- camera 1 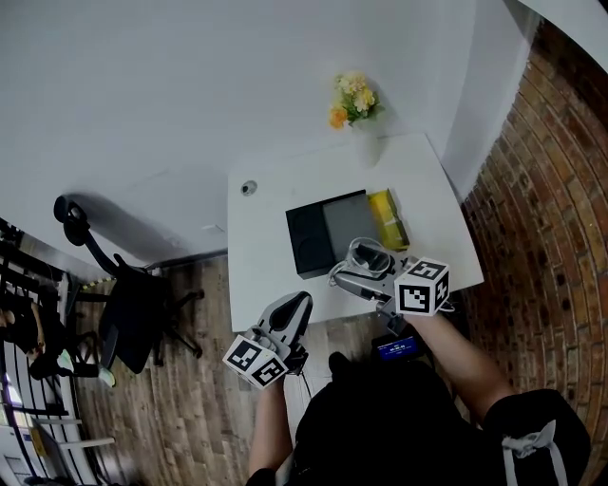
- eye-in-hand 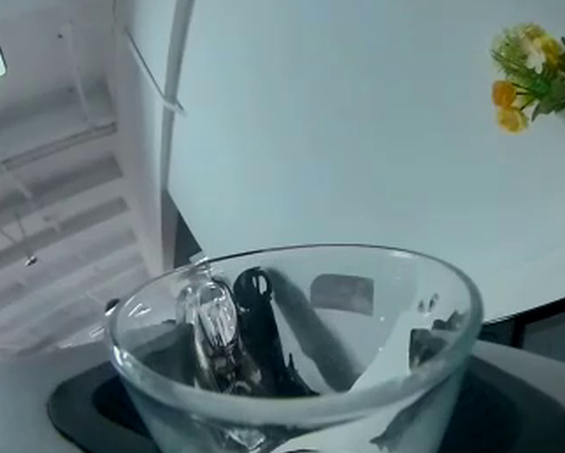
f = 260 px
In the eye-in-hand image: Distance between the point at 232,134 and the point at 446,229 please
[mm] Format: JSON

{"estimate_mm": 820}

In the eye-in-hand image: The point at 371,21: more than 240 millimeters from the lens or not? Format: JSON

{"estimate": true}

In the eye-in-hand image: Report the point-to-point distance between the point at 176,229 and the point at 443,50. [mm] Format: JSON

{"estimate_mm": 3036}

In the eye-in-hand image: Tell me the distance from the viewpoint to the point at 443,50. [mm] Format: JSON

{"estimate_mm": 347}

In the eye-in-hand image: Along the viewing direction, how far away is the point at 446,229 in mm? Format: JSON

{"estimate_mm": 510}

